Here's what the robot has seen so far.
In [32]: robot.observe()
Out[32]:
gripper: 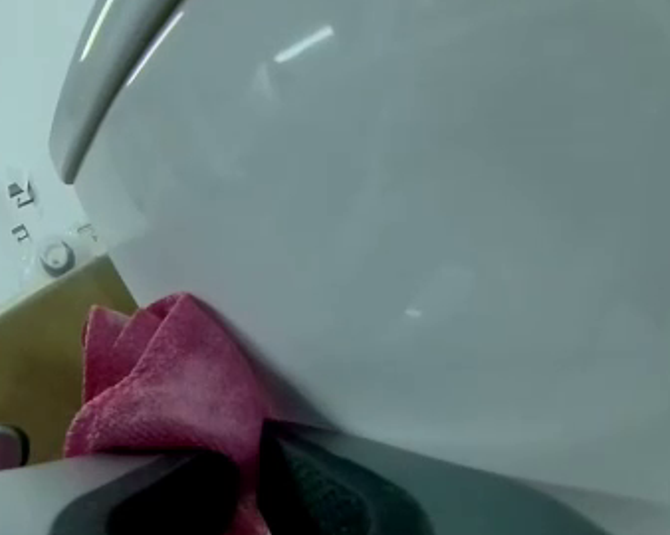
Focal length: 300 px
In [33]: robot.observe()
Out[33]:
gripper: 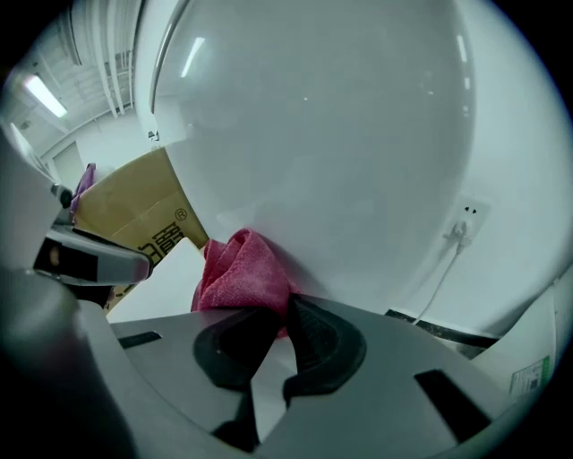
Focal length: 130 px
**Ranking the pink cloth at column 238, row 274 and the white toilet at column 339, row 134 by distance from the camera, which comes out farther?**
the pink cloth

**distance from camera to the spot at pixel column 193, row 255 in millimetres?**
210 mm

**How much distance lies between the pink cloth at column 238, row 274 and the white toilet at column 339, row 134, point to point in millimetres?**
104 mm

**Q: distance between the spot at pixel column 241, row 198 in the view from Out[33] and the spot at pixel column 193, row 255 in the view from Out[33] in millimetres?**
188 mm

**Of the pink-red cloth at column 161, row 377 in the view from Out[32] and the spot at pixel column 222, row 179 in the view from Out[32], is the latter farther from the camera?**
nope

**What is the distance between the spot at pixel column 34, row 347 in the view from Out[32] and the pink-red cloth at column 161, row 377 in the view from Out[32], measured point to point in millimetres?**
196 mm

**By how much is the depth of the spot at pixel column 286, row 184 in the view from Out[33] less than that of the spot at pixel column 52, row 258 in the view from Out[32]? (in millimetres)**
176 mm

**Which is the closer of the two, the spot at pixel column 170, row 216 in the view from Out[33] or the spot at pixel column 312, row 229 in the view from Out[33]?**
the spot at pixel column 312, row 229 in the view from Out[33]

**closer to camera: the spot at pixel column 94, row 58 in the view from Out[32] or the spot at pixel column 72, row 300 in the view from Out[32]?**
the spot at pixel column 94, row 58 in the view from Out[32]

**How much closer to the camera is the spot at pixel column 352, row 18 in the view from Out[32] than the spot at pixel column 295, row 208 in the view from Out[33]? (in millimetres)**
32 mm

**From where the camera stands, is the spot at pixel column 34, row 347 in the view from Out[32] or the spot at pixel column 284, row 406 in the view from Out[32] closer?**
the spot at pixel column 284, row 406 in the view from Out[32]

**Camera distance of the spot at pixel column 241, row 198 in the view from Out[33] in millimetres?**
93 mm

